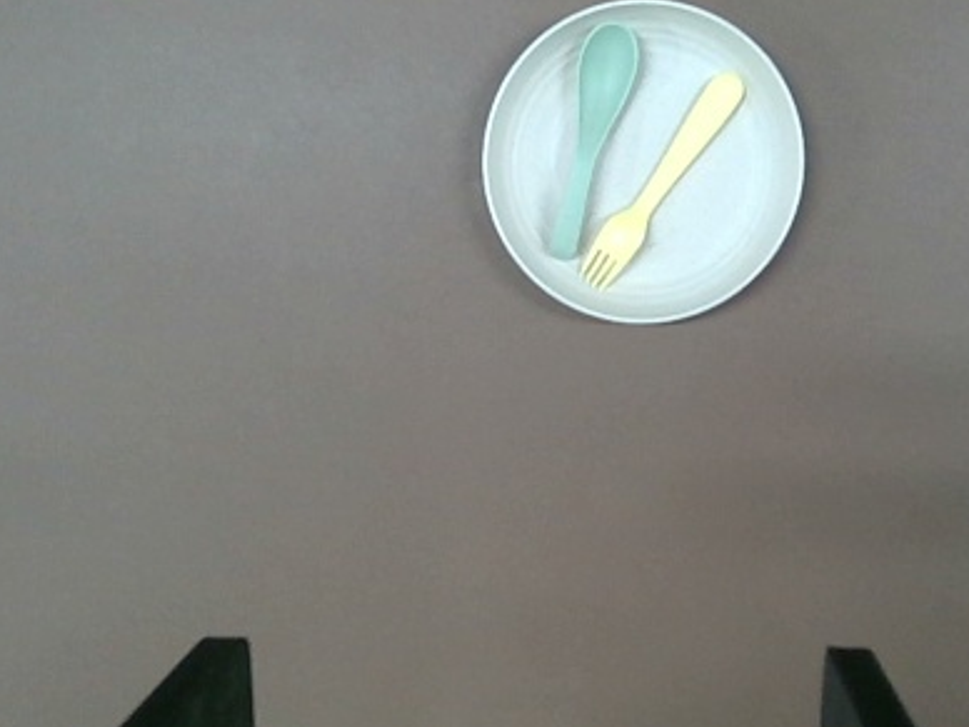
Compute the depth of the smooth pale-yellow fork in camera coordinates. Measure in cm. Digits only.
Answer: 61.7
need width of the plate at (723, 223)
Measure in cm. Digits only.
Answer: 20.1
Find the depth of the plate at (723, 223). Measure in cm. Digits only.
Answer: 62.3
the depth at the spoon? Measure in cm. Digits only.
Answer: 59.8
